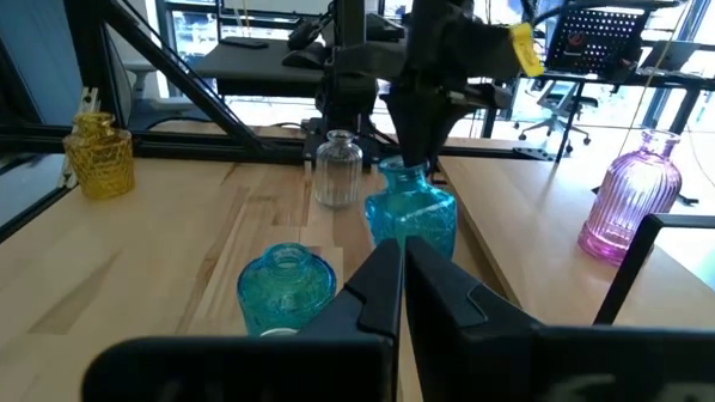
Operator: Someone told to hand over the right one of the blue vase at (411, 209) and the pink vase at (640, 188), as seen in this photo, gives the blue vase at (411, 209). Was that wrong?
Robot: yes
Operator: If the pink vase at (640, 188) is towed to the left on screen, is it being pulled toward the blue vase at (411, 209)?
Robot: yes
